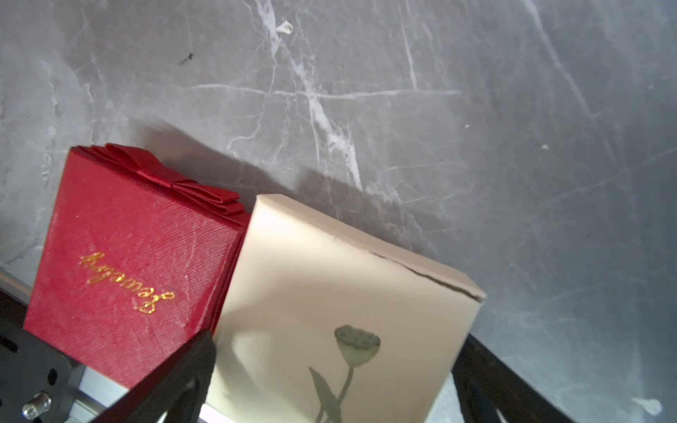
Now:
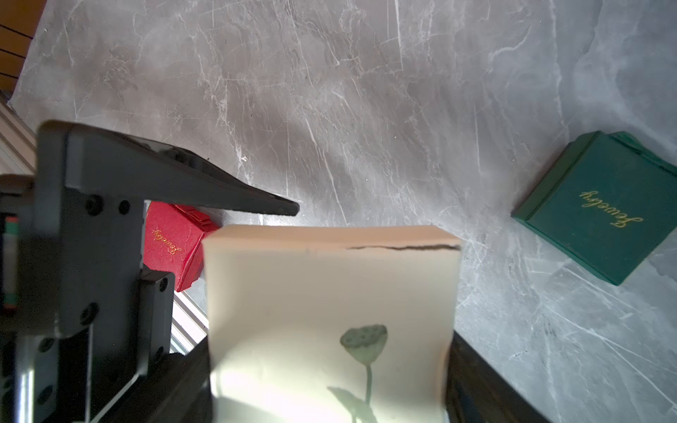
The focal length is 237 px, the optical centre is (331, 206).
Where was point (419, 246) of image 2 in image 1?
moved
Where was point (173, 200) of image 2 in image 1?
moved
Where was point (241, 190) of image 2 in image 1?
moved
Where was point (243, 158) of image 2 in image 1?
[282, 25]
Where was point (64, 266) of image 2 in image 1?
moved
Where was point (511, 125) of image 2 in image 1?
out of view
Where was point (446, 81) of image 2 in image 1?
out of view
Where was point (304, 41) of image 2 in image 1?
out of view
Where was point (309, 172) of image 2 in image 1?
[465, 12]
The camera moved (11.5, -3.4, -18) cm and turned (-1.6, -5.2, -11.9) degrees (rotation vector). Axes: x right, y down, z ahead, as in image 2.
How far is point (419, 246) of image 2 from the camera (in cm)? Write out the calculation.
Same point in image 1: it moved, so can't triangulate
Depth by eye ≈ 7.7 cm
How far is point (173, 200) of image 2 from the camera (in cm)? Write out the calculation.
Same point in image 1: it moved, so can't triangulate
Depth by eye ≈ 8.9 cm
